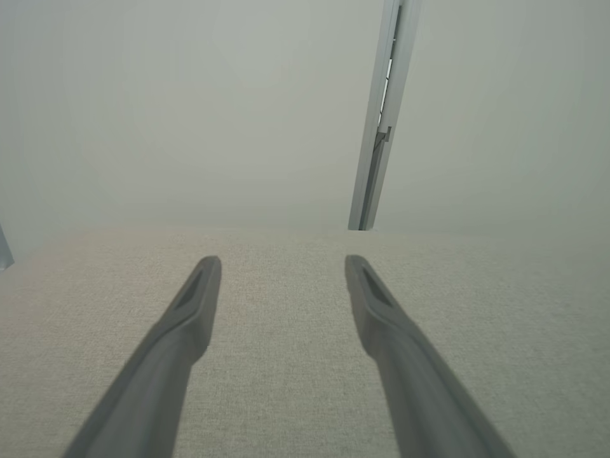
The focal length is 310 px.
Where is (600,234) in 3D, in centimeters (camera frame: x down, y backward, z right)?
(1.5, -89.1, 83.1)

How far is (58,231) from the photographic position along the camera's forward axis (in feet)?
2.57

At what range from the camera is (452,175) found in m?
0.79

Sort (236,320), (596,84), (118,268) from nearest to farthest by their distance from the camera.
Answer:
1. (236,320)
2. (118,268)
3. (596,84)

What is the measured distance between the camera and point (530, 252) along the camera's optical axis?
489mm

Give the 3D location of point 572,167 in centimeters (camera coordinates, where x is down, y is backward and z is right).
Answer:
(-15.4, -79.5, 67.1)

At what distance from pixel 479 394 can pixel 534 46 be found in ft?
2.47

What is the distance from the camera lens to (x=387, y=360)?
0.07 m

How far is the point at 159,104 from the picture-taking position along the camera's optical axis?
25.90 inches

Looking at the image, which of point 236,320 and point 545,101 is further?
point 545,101

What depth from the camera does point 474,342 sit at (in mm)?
294

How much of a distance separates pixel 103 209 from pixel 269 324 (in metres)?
0.68

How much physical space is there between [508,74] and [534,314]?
59.1cm

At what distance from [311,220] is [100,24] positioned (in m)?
0.62

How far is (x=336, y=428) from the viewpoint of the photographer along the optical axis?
0.21 meters

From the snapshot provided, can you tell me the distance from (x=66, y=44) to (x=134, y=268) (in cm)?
55.1

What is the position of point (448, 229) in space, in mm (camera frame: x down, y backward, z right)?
(1, -860, 383)

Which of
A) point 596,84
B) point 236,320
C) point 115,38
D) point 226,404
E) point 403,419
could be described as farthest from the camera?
point 596,84

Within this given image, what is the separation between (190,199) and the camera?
768 millimetres

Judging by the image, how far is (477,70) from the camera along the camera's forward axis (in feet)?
2.23

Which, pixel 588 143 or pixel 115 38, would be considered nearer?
pixel 115 38

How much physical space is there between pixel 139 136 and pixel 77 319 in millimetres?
528
